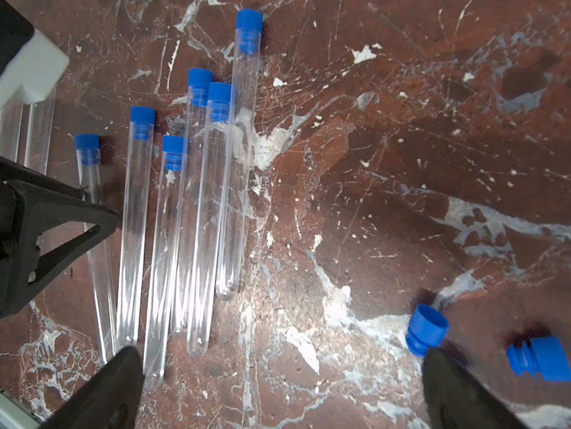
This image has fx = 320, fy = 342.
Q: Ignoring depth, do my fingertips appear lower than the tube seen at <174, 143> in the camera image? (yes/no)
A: yes
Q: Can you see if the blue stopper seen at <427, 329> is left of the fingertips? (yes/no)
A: no
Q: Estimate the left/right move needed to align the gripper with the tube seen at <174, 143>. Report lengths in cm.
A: 6.8 centimeters left
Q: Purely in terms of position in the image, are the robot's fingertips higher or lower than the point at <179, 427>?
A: higher
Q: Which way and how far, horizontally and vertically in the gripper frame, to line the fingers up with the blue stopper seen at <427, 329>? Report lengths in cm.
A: 6.8 centimeters right, then 3.8 centimeters down
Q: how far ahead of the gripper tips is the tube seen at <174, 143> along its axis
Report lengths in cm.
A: 12.6 centimeters
